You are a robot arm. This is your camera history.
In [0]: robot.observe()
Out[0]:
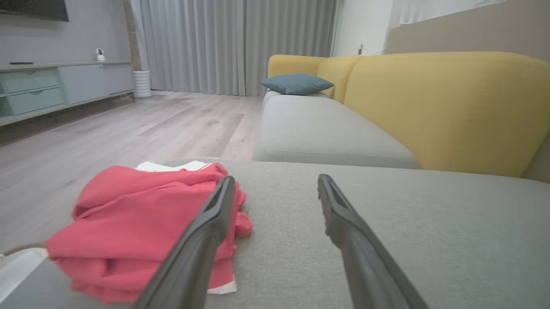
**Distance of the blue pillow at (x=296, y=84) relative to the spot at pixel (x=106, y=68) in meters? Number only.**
2.03

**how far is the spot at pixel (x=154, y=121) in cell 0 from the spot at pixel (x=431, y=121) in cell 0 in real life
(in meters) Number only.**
2.14

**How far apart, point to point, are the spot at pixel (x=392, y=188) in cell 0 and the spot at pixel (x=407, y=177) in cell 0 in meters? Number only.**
0.08

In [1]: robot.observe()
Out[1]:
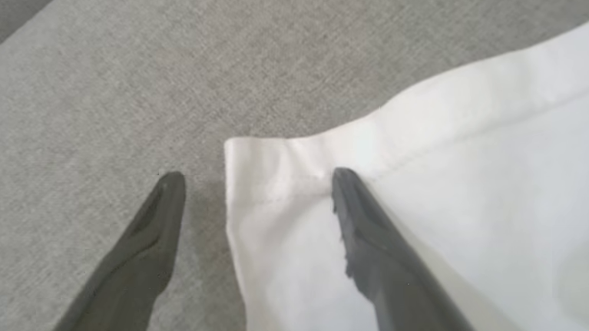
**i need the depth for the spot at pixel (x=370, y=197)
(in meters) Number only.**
0.09

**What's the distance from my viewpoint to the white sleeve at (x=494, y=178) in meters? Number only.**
0.09

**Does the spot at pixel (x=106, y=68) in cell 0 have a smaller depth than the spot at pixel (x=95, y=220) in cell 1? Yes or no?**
no

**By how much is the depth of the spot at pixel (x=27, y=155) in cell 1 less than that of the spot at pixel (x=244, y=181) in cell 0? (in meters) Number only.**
0.29

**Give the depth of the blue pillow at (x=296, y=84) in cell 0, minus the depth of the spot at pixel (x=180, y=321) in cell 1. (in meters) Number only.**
1.58

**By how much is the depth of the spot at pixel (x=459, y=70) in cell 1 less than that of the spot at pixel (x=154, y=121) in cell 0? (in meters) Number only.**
1.89

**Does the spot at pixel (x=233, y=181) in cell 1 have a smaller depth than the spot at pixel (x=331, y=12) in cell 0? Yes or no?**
yes

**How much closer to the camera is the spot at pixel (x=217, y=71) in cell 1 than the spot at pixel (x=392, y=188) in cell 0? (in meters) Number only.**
0.29

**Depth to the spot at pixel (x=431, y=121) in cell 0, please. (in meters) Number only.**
0.70

